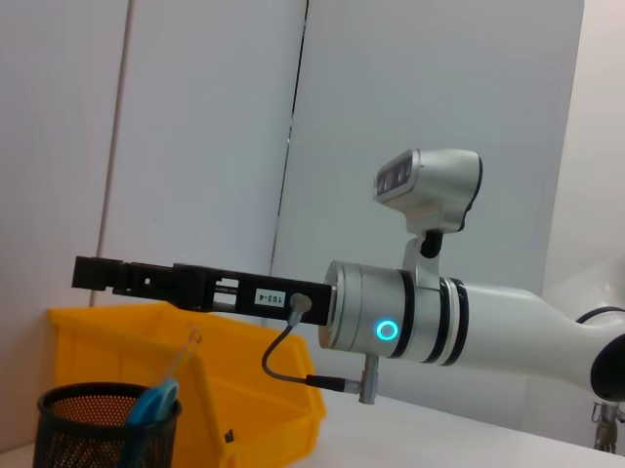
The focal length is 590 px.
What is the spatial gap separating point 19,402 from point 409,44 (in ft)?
2.245

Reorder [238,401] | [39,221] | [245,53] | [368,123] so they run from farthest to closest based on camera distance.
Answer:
[368,123] → [245,53] → [238,401] → [39,221]

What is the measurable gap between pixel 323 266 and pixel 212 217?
231 millimetres

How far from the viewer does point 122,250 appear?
605 mm

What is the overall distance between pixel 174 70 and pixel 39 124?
186 millimetres

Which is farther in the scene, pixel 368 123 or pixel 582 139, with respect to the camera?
pixel 582 139

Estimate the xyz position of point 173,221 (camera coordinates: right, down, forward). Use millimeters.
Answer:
(-151, -17, 678)

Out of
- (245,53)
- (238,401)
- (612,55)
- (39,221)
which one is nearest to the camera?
(39,221)

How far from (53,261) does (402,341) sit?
0.319m

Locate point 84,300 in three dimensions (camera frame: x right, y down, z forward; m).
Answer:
(-0.210, 0.061, 0.568)

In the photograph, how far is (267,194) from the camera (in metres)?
0.896

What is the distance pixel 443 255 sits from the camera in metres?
0.855

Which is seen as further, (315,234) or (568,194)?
(568,194)

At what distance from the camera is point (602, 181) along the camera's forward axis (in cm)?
246.5

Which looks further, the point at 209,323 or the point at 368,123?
the point at 368,123

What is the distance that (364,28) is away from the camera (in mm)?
900

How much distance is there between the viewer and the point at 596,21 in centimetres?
251.6

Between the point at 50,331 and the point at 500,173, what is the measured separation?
60.4cm

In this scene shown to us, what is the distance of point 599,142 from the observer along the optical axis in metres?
2.475

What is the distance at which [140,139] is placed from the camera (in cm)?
60.4

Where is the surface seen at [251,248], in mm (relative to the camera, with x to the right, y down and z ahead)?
(-80, 17, 874)

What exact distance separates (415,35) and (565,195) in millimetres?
1884

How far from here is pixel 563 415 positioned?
8.202 feet
